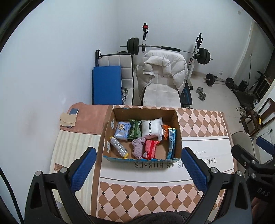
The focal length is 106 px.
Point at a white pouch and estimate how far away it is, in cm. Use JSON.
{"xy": [152, 128], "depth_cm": 51.6}
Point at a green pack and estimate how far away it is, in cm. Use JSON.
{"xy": [135, 132], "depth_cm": 52.5}
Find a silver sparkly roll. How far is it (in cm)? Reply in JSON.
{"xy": [118, 149], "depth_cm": 46.9}
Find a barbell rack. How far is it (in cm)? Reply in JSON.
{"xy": [171, 49], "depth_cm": 146.5}
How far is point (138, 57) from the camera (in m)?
1.835
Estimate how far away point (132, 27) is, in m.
1.418
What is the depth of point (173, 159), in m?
0.382
